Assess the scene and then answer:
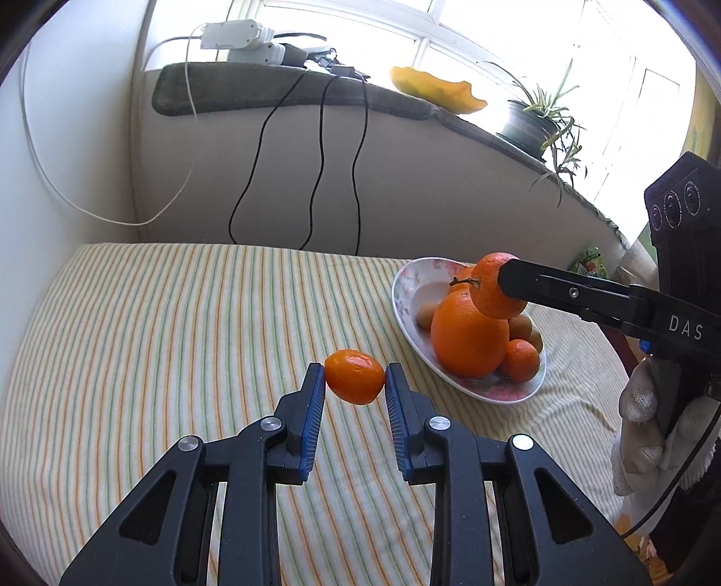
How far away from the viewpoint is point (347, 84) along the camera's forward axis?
0.976ft

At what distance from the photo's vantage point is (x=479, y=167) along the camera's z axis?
0.432 m

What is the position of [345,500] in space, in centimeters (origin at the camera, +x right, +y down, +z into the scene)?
(-0.5, 11.9, 13.3)

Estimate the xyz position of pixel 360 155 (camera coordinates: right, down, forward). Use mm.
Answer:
(8, -216, 375)

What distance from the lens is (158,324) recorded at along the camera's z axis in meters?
0.176

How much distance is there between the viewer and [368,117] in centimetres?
33.6

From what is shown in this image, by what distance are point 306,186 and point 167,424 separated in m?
0.355

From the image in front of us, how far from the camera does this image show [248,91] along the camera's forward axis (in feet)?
0.891

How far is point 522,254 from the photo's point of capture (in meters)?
0.631

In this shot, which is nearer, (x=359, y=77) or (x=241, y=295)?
(x=241, y=295)

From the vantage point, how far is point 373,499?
0.446ft

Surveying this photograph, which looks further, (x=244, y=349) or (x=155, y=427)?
(x=244, y=349)

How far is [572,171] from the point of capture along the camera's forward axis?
339 millimetres

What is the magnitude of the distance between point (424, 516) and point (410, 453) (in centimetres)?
11.4

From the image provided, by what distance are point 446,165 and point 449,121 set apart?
0.262 feet

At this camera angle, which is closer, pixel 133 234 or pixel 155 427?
pixel 155 427

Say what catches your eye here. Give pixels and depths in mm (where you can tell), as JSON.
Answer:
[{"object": "small oval mandarin", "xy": [355, 377], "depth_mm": 116}, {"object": "striped cloth", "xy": [157, 343], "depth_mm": 166}, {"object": "potted plant", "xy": [536, 117]}, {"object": "bowl", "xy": [408, 289], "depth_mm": 254}, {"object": "yellow dish", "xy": [437, 90], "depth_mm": 334}, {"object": "grey mat", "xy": [271, 86], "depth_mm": 275}]

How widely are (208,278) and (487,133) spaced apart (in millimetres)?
490
